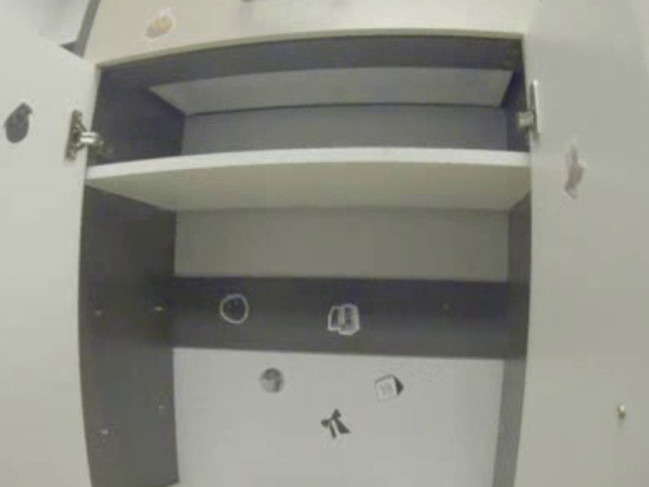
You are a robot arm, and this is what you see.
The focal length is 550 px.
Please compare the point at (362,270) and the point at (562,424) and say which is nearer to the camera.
point at (562,424)
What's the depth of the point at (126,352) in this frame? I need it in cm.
68.7
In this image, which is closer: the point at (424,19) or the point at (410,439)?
point at (424,19)
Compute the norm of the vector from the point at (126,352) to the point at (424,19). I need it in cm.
59.5
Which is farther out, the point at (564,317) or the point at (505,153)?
point at (505,153)
